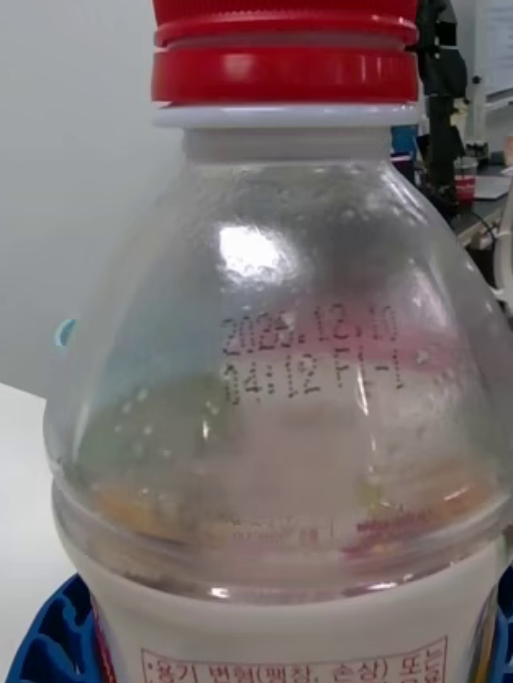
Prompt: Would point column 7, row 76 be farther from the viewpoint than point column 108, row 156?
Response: No

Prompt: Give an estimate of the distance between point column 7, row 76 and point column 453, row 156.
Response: About 1.17 m

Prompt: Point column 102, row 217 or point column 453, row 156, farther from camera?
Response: Point column 102, row 217

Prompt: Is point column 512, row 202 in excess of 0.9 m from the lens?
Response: Yes

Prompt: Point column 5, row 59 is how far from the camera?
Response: About 1.57 m

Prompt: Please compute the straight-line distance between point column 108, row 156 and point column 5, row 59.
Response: About 0.36 m

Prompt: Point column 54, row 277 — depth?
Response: About 1.77 m

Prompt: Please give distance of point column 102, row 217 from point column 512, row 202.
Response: About 1.29 m

